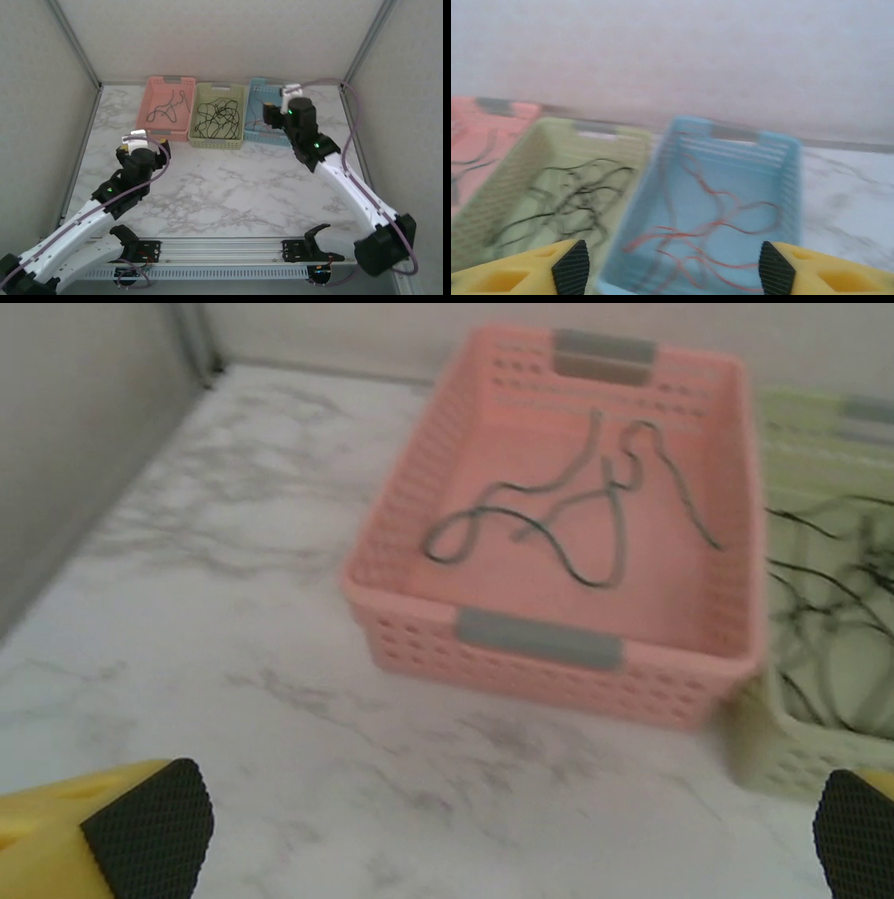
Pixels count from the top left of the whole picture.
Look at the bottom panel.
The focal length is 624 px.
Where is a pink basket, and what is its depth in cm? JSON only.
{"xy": [534, 643], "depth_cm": 29.2}
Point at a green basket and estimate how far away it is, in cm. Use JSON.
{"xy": [797, 759], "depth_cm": 29.1}
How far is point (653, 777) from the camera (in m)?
0.337
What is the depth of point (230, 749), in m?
0.337
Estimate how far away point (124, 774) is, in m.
0.085
